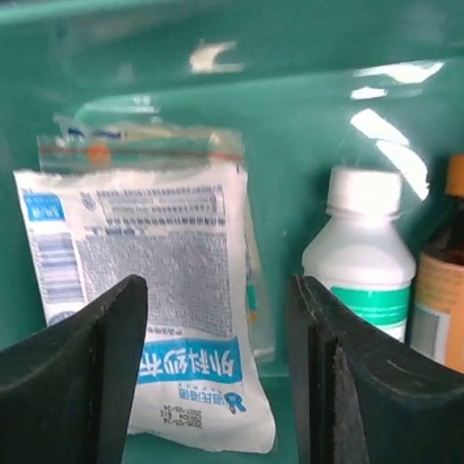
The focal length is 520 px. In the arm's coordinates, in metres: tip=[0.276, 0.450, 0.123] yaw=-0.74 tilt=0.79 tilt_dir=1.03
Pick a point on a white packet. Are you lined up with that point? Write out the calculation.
White packet: pixel (168, 227)
Spot straight below the gripper: (230, 270)
Error right in the image: about -0.022 m
Error up in the image: about 0.014 m
Image right, in the arm's axes = (cos(yaw), sin(yaw)) = (cos(-0.74), sin(-0.74)) = (0.738, -0.674)
Image up, in the arm's axes = (-sin(yaw), cos(yaw)) = (0.674, 0.738)
Move = error right * image right + error up * image up = -0.022 * (0.738, -0.674) + 0.014 * (0.674, 0.738) = (-0.007, 0.025) m
Target = tip + move = (0.276, 0.450) + (-0.007, 0.025) = (0.269, 0.475) m
Distance to move = sqrt((-0.007)^2 + 0.025^2) = 0.026 m
Lined up (within 0.02 m)? 0.026 >= 0.02, so no
